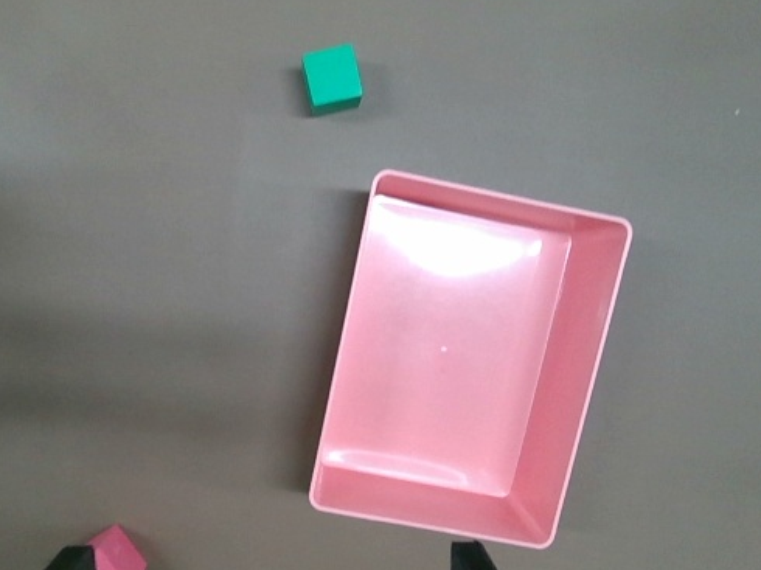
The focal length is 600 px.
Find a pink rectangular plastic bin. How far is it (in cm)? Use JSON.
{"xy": [477, 316], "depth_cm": 64.7}
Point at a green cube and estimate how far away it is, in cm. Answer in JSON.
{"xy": [333, 81], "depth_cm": 56.6}
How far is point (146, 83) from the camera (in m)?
0.61
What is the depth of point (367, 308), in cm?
64.5
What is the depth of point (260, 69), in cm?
61.2
